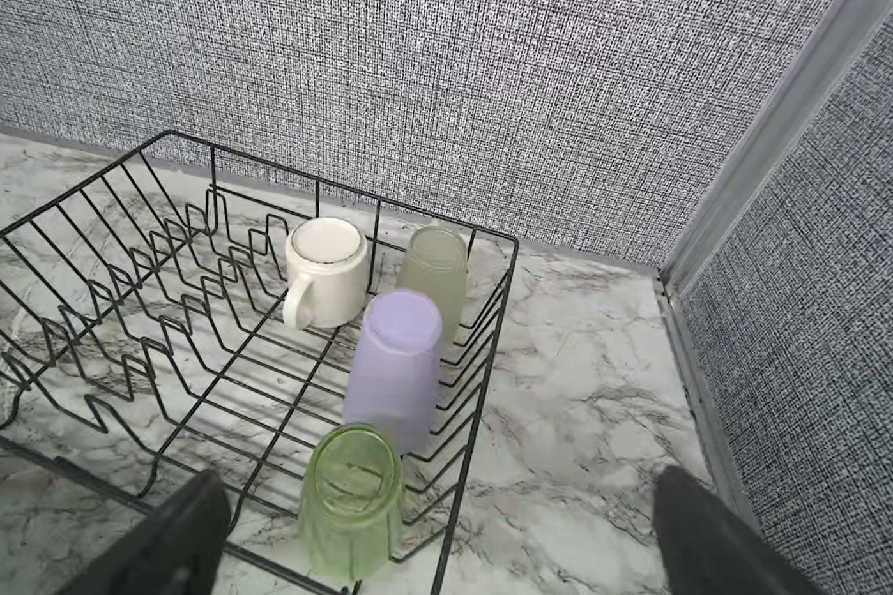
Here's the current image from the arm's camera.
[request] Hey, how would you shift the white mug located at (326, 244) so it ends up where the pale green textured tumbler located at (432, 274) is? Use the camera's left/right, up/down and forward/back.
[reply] 11 centimeters to the right; 3 centimeters down; 4 centimeters back
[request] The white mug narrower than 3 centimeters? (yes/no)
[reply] no
